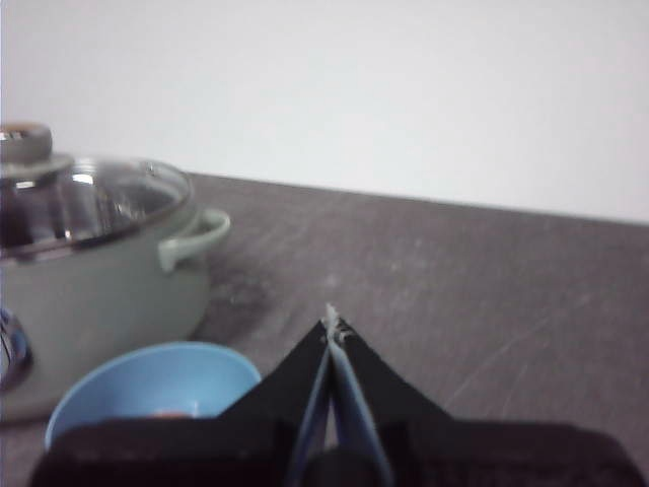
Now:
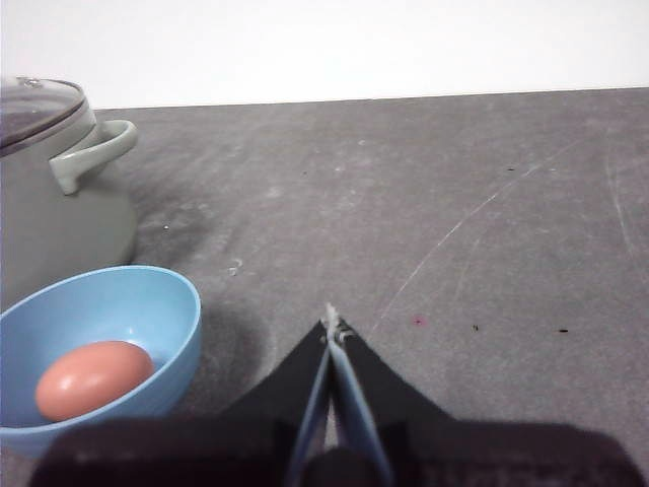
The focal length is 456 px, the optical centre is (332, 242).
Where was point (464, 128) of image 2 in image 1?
[520, 244]
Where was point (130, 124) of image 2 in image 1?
[226, 218]
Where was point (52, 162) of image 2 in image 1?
[159, 248]
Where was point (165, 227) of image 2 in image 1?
[230, 300]
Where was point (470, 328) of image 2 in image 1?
hidden
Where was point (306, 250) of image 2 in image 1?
hidden
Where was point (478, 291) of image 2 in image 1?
hidden
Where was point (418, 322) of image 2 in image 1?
hidden
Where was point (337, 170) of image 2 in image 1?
[393, 268]
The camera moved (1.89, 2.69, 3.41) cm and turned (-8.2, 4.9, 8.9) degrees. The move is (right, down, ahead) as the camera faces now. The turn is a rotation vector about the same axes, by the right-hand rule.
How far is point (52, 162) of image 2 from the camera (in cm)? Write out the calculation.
Same point in image 1: (159, 248)
Lens distortion: small
Corrected for the turn = (159, 248) rotated by (8.2, -4.9, -8.9) degrees = (110, 213)
Disparity in x = 110 − 52 = 58 px
Pixels from centre = 110 − 332 = -222 px
Depth = (focal length × move right − pixels from centre × move ahead) ÷ disparity = (456 × 1.89 − (-222) × 3.41) ÷ 58 = (861.84 − (-757.02)) ÷ 58 = 1618.86 ÷ 58 = 27.9 cm
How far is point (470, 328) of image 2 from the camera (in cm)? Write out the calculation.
Same point in image 1: hidden, so can't triangulate
Depth by eye ≈ 30.2 cm
